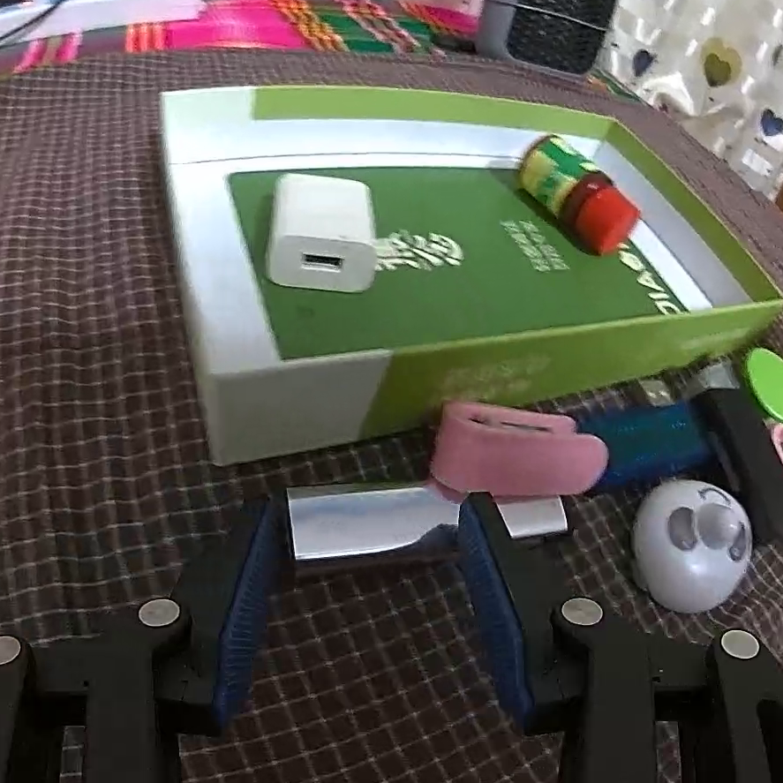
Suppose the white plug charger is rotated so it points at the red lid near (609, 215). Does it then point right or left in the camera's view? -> right
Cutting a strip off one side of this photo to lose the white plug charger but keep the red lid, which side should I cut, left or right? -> left
